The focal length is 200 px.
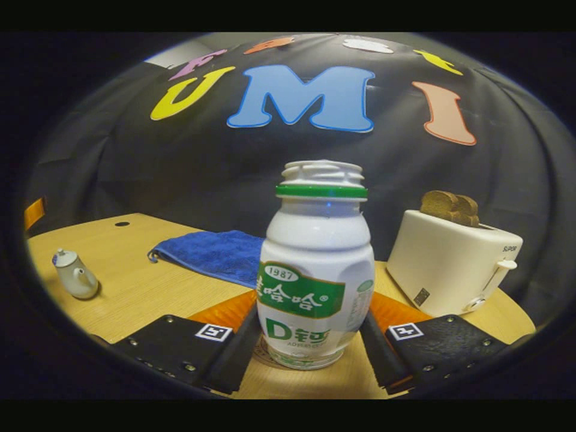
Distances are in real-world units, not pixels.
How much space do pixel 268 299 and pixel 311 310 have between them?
2.3cm

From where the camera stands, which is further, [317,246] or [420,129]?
[420,129]

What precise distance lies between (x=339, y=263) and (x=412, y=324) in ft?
0.178

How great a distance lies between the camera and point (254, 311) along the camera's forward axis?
0.102m

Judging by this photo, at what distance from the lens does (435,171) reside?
38.7 cm

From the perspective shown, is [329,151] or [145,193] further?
[145,193]

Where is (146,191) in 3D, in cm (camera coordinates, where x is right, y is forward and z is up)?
(-56.6, 64.1, 13.0)

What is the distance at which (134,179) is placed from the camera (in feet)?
2.036

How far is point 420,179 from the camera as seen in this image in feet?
1.319

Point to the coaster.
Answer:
(264, 355)

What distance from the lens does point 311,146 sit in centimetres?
47.6

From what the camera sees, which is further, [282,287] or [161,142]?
[161,142]

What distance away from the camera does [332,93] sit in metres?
0.429

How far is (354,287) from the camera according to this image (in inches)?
3.19

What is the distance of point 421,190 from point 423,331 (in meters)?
0.454

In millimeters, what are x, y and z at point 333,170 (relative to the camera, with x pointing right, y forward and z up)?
(20, 85, 24)

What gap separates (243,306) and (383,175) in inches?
17.84

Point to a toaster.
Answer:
[447,264]

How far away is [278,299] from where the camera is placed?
0.085m

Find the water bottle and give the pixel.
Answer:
(314, 270)
